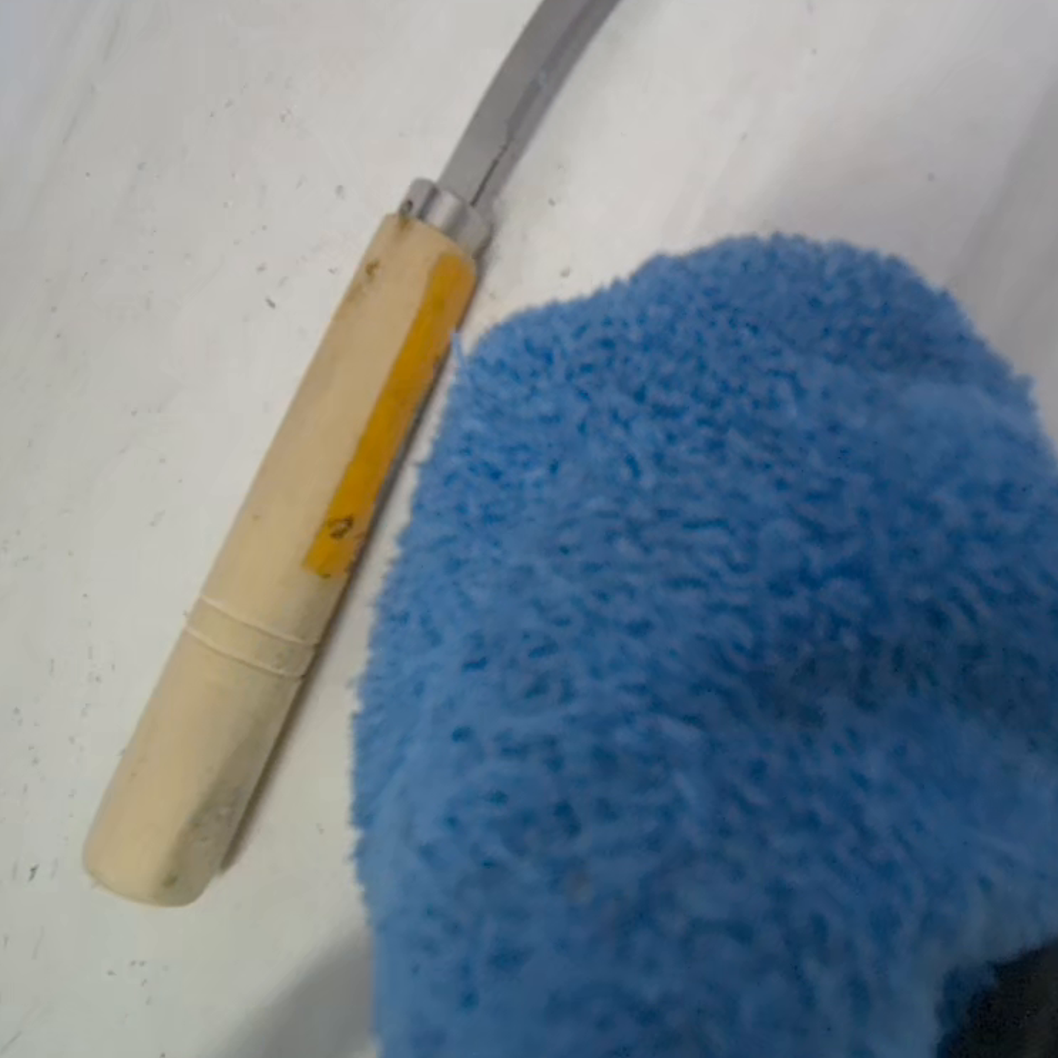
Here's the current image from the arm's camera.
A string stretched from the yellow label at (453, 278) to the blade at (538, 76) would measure 1.7 inches.
